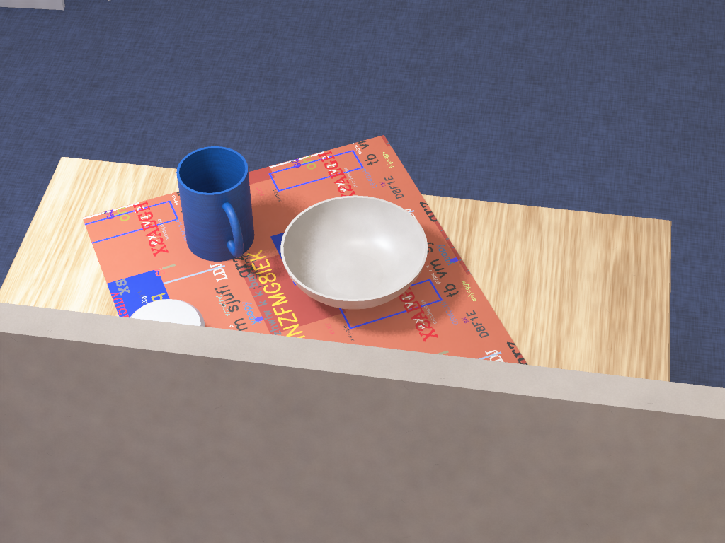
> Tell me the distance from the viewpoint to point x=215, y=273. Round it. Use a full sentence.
The estimated depth of point x=215, y=273 from the camera is 1.6 meters.
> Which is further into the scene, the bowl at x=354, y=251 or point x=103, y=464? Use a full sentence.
In terms of distance to the camera, between the bowl at x=354, y=251 and point x=103, y=464 the larger belongs to the bowl at x=354, y=251.
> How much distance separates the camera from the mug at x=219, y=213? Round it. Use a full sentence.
From where the picture was taken, the mug at x=219, y=213 is about 1.5 meters away.
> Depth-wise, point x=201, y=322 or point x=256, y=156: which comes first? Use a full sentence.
Comparing point x=201, y=322 with point x=256, y=156, the nearer to the camera is point x=201, y=322.
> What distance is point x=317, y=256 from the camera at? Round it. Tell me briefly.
The camera sees point x=317, y=256 at a depth of 1.6 meters.
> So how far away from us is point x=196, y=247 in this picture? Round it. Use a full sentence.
In this image, the depth of point x=196, y=247 is roughly 1.6 meters.
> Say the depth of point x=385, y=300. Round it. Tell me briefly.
The distance from the camera to point x=385, y=300 is 1.5 meters.
